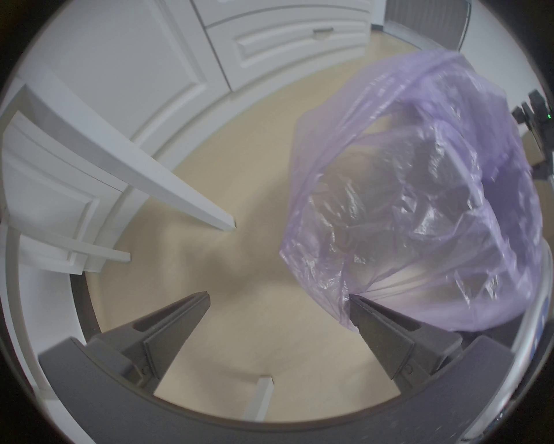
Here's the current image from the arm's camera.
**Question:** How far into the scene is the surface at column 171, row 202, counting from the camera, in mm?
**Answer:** Estimated at 153 millimetres.

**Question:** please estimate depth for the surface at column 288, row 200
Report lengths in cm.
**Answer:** Its depth is about 30.2 centimetres.

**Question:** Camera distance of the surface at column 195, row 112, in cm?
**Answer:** Approximately 29.8 centimetres.

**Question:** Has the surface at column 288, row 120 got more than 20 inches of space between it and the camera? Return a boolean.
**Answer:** false

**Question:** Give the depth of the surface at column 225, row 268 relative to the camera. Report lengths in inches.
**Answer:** Roughly 11.2 inches from the viewpoint.

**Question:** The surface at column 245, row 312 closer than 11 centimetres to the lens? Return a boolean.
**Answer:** false

